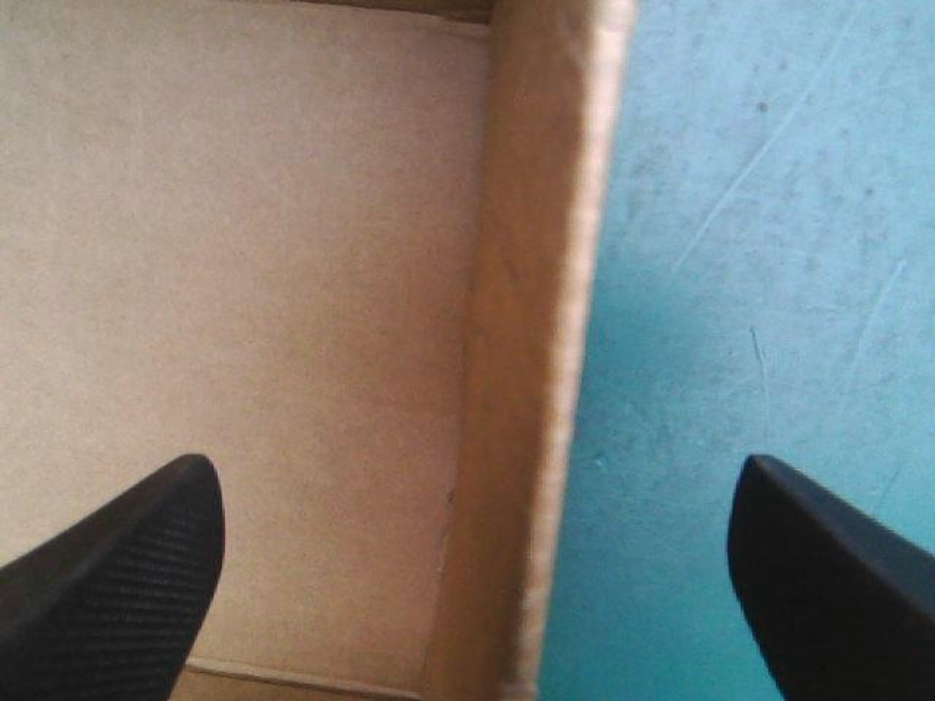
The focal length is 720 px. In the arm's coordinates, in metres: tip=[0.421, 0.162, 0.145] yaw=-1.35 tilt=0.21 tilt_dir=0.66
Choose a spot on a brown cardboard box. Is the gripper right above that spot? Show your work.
Brown cardboard box: at (300, 227)
Going straight down, the gripper lands at: (493, 402)
Error right in the image ~ -0.048 m
Error up in the image ~ 0.043 m
Image right, in the arm's axes = (cos(yaw), sin(yaw)) = (cos(-1.35), sin(-1.35)) = (0.219, -0.976)
Image up, in the arm's axes = (-sin(yaw), cos(yaw)) = (0.976, 0.219)
Move = error right * image right + error up * image up = -0.048 * (0.219, -0.976) + 0.043 * (0.976, 0.219) = (0.031, 0.056) m
Goal = tip + move = (0.421, 0.162) + (0.031, 0.056) = (0.452, 0.218) m
Length of the move = sqrt(0.031**2 + 0.056**2) = 0.064 m
Lined up (within 0.02 m)? 0.064 >= 0.02, so no
